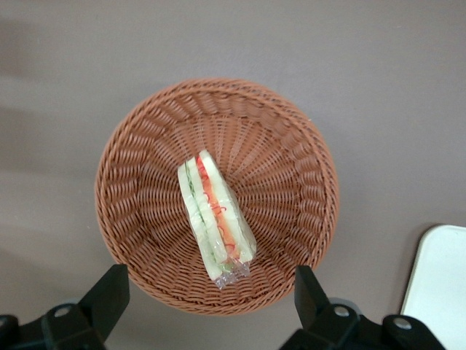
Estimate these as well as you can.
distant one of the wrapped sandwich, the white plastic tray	the white plastic tray
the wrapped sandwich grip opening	54 mm
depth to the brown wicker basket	370 mm
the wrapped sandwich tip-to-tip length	145 mm
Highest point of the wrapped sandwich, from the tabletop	130 mm
